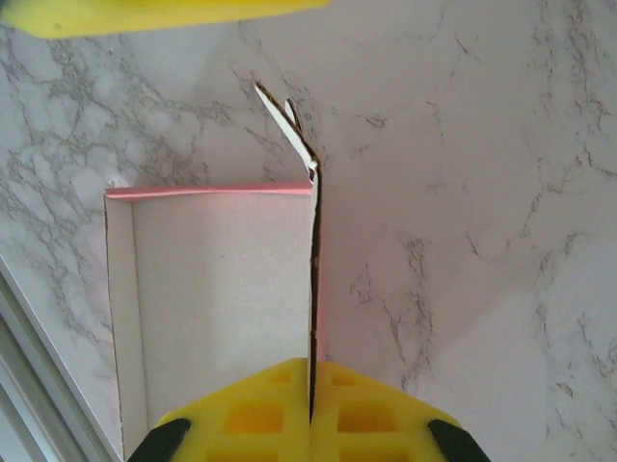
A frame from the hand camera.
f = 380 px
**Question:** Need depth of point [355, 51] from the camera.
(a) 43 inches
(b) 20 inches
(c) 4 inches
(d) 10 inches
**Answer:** d

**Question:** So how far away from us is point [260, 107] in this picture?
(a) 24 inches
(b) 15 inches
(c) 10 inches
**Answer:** c

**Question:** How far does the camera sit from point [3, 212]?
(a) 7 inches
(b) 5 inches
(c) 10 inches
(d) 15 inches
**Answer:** c

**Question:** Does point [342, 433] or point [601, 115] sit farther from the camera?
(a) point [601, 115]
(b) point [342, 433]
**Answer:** a

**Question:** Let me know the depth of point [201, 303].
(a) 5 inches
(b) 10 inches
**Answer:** b

